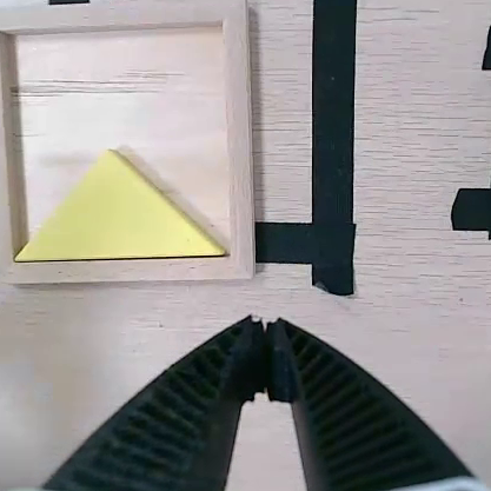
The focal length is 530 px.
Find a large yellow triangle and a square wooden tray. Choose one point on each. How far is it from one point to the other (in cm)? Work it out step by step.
Large yellow triangle: at (117, 218), depth ≈ 23.9 cm
Square wooden tray: at (237, 128), depth ≈ 23.5 cm
Gap in the image plane ≈ 6.7 cm
Depth gap = 23.9 − 23.5 = 0.4 cm
Total distance = √(gap in the image plane² + depth gap²) = √(6.7² + 0.4²) = 6.7 cm
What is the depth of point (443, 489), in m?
0.080
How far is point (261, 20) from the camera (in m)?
0.234
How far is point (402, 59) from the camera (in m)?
0.233
